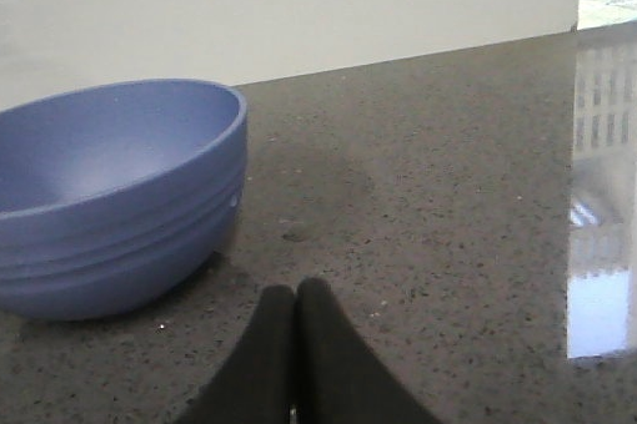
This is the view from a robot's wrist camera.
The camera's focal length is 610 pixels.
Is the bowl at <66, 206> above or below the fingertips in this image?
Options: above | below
above

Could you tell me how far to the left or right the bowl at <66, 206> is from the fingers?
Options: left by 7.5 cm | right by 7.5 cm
left by 7.5 cm

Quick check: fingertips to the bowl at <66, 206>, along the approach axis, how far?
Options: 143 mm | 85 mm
85 mm

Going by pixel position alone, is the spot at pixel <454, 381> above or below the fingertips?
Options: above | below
below

